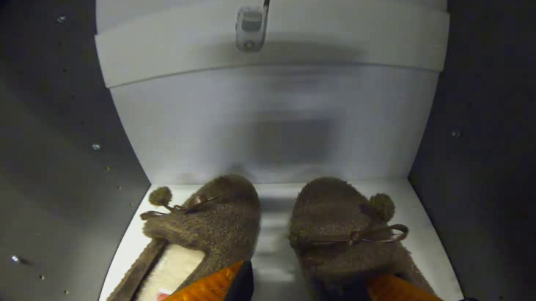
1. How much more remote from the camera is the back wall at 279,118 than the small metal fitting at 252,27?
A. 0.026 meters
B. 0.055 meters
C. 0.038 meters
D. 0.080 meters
B
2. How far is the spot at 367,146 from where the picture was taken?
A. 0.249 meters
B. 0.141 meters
A
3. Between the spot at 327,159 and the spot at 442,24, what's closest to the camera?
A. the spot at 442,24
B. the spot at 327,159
A
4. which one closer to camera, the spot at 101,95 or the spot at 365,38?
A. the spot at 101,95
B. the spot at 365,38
B
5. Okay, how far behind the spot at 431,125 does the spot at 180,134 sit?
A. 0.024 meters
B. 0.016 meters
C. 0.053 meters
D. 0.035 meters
C
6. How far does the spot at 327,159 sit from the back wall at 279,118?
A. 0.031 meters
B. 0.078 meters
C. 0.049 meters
B
